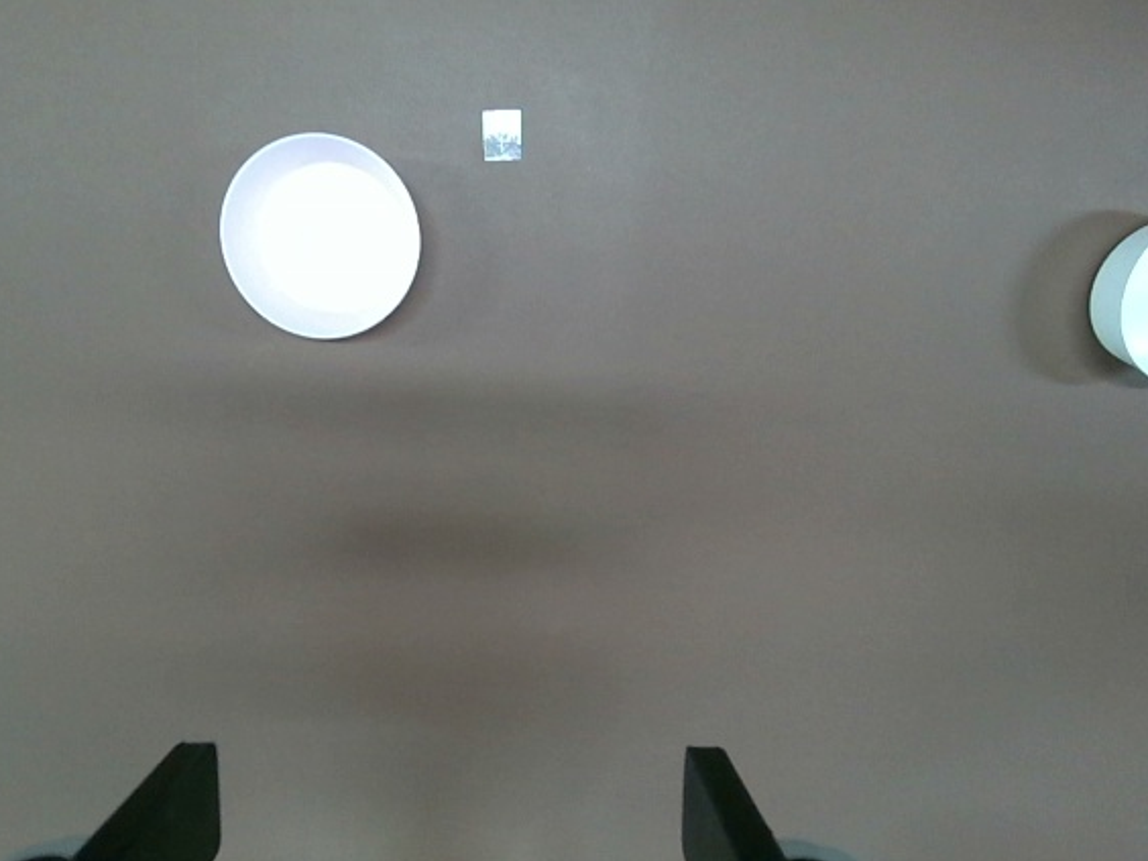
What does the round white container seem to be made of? It looks like smooth plastic or ceramic, but it's hard to be sure.
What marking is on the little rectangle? A grey-blue, tree-like print
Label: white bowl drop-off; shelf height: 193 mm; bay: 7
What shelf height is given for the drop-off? 193 mm
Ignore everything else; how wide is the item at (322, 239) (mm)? My estimate is 126 mm.
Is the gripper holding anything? No, there is nothing between the gripper's fingers.
